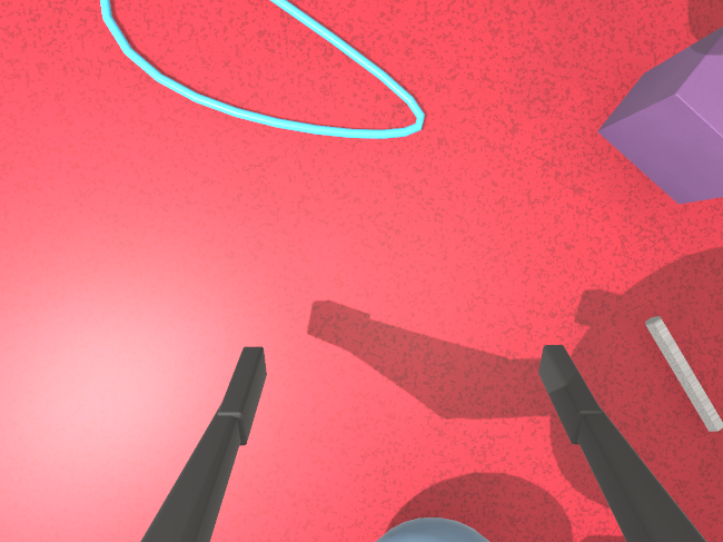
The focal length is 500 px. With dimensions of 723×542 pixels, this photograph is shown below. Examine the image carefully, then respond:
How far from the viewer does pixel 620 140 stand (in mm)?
207

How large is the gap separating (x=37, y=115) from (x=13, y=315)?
7.9 cm

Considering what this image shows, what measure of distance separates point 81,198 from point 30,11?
75 mm

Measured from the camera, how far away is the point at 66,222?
19.7cm

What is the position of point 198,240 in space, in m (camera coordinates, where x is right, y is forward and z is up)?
(-0.066, 0.201, 0.012)

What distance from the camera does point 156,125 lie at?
19.9cm

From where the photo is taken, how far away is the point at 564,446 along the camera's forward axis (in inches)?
8.42

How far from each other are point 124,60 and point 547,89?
0.17 metres

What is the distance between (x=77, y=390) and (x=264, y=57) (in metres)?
0.15

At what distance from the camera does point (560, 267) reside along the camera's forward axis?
212 millimetres

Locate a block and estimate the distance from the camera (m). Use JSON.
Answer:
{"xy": [701, 119], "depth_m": 0.166}

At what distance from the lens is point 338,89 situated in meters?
0.20

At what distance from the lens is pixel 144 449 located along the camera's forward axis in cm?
20.1

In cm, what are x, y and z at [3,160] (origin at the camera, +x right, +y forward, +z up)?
(-13.9, 19.5, 4.3)

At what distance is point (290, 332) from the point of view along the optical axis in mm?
205
